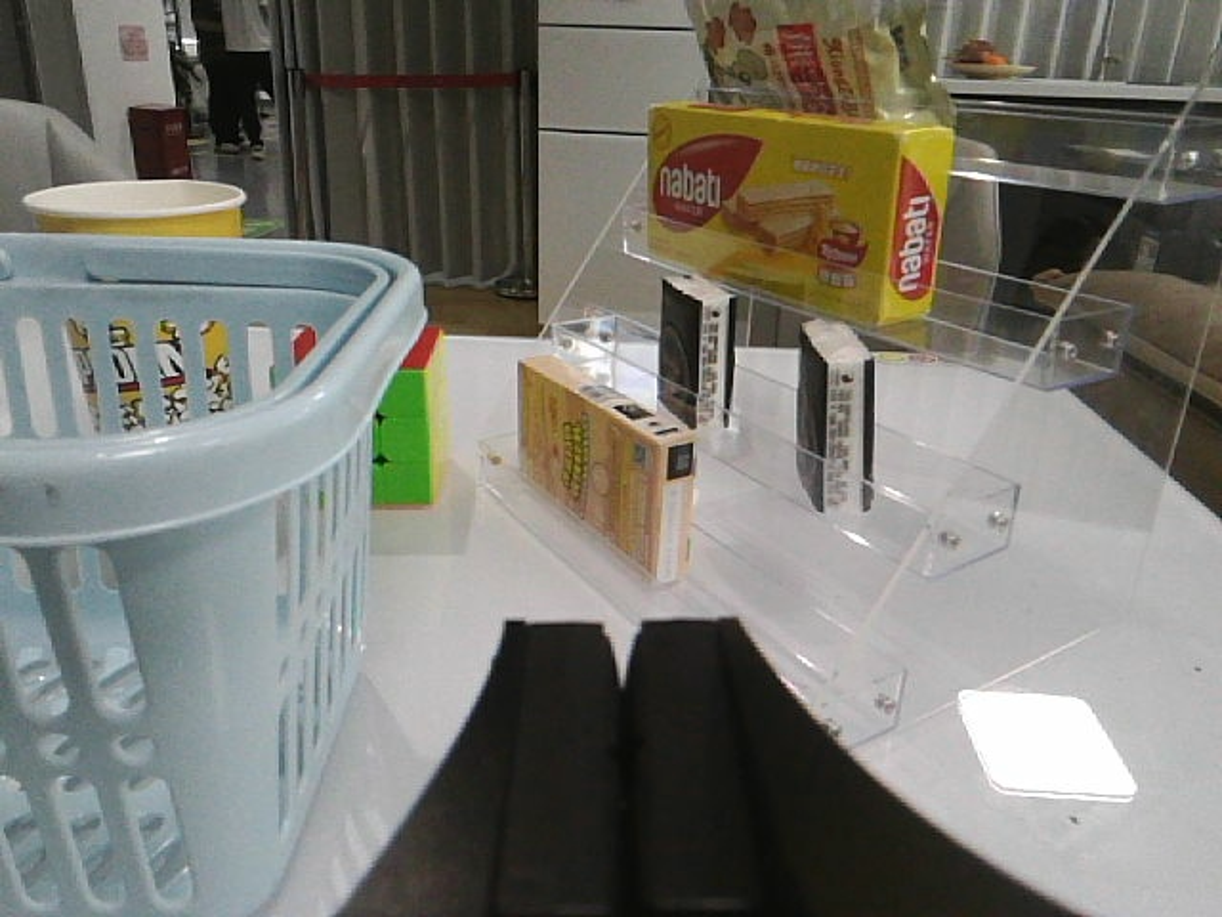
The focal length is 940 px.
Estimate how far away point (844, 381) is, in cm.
39.7
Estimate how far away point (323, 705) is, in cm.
34.6
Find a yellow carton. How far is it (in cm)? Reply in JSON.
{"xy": [808, 209], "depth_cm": 47.4}
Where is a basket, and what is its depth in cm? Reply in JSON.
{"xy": [184, 553], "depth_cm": 22.6}
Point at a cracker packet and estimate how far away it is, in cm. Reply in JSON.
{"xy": [850, 58], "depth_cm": 48.3}
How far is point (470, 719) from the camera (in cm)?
9.4
